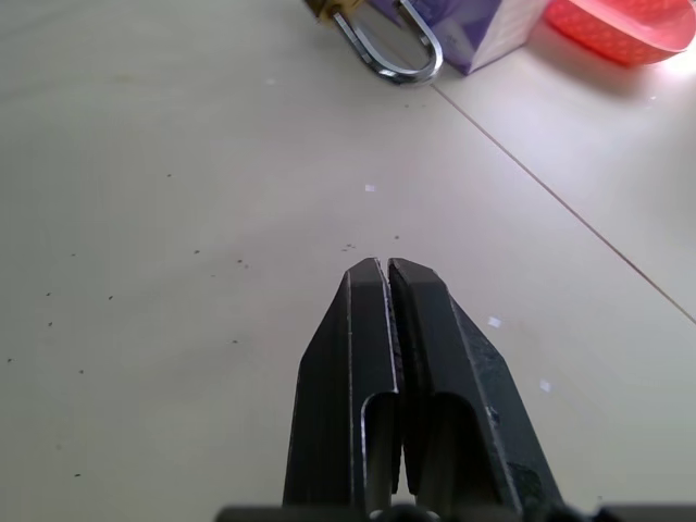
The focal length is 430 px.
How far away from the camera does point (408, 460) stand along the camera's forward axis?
6.6cm

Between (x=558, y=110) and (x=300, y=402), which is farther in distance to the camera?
(x=558, y=110)

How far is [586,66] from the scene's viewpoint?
346 millimetres

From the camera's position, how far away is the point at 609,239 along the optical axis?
0.245m

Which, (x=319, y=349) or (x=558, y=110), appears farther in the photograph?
(x=558, y=110)

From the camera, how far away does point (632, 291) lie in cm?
22.7

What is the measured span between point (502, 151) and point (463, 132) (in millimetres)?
28

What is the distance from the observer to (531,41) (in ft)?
1.143

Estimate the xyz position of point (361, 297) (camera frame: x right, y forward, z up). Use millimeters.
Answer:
(3, 76, -6)

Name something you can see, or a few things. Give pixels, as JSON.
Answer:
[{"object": "shackle", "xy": [394, 50]}]

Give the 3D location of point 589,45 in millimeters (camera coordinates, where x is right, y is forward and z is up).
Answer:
(206, 353, 180)

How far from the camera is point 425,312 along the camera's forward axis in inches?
2.80

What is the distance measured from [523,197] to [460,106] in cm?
7.8

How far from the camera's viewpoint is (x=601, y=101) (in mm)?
323

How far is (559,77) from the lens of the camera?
33.0 centimetres

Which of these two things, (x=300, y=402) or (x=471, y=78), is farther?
(x=471, y=78)

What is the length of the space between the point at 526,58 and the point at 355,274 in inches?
13.01
